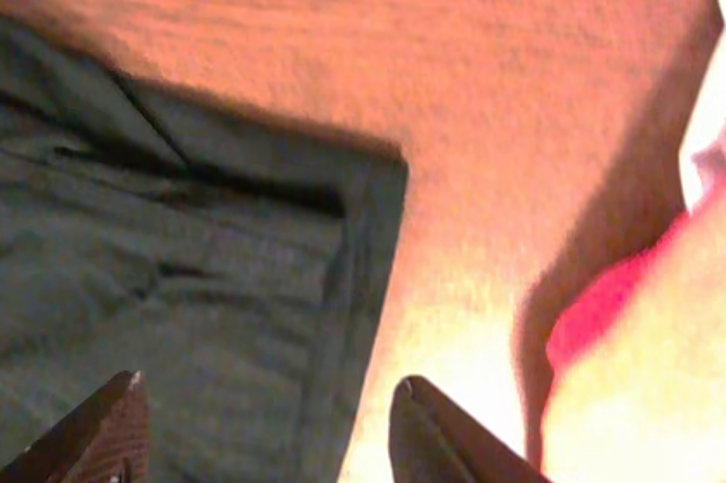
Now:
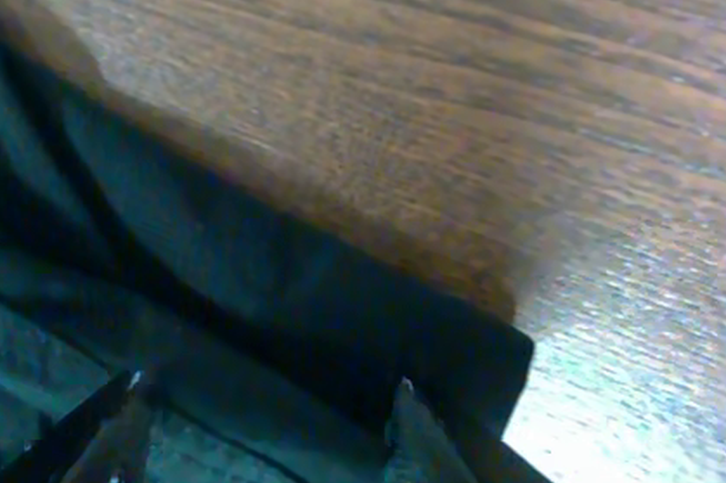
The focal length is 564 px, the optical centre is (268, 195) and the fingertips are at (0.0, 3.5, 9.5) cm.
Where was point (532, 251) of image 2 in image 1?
[401, 121]
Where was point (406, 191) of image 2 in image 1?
[334, 105]
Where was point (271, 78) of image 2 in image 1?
[255, 62]
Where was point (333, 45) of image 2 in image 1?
[284, 39]
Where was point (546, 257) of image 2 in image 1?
[408, 122]
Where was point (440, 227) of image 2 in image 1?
[354, 120]
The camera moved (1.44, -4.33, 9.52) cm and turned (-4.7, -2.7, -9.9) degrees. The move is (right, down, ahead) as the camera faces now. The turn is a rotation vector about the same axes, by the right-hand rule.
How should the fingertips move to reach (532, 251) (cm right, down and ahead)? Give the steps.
Match in image 1: (401, 121)
Lens distortion: small
With the camera's turn undone = (401, 121) rotated by (4.7, 2.7, 9.9) degrees = (446, 99)
Disparity in y = 99 - 251 = -152 px
Pixels from centre = 99 - 195 = -96 px
Depth = (focal length * move down - pixels from centre * move ahead) / disparity = (564 * (-4.33) - (-96) * 9.52) / (-152) = (-2442.12 - (-913.92)) / (-152) = -1528.2 / (-152) = 10.1 cm
Right of the camera = (x - centre x) * depth / focal length = (532 - 268) * 10.1 / 564 = 4.7 cm
Down from the camera = (y - centre y) * depth / focal length = (251 - 195) * 10.1 / 564 = 1.0 cm
Offset = (right, down, depth) - fingertips = (4.7, 1.0, 10.1) - (0.0, 3.5, 9.5) = (4.7, -2.5, 0.6) cm
Between the fingers? no
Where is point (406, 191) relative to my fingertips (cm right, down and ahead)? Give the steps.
Match in image 1: (334, 105)
Lens distortion: small
With the camera's turn undone = (334, 105) rotated by (4.7, 2.7, 9.9) degrees = (381, 72)
Disparity in y = 72 - 191 = -119 px
Pixels from centre = 72 - 195 = -123 px
Depth = (focal length * move down - pixels from centre * move ahead) / disparity = (564 * (-4.33) - (-123) * 9.52) / (-119) = (-2442.12 - (-1170.96)) / (-119) = -1271.16 / (-119) = 10.7 cm
Right of the camera = (x - centre x) * depth / focal length = (406 - 268) * 10.7 / 564 = 2.6 cm
Down from the camera = (y - centre y) * depth / focal length = (191 - 195) * 10.7 / 564 = -0.1 cm
Offset = (right, down, depth) - fingertips = (2.6, -0.1, 10.7) - (0.0, 3.5, 9.5) = (2.6, -3.6, 1.2) cm
Between the fingers? no
